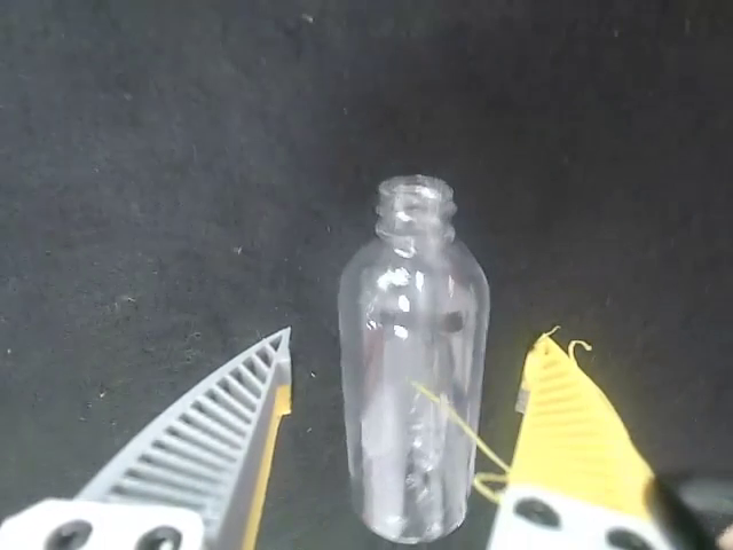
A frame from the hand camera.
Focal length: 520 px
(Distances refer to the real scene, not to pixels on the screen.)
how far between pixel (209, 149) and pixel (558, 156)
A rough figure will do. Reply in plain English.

distance from pixel (209, 149) to pixel (558, 156) is roughly 97 millimetres

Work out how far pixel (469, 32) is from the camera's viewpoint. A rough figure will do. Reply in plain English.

The estimated depth of pixel (469, 32) from the camera is 132 millimetres.

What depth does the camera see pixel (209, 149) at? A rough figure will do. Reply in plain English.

The camera depth at pixel (209, 149) is 143 millimetres.

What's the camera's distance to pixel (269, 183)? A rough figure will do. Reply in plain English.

Along the camera's viewing axis, pixel (269, 183) is 147 millimetres out.

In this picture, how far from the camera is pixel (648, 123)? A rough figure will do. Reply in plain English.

From the viewpoint of this photo, pixel (648, 123) is 142 millimetres away.

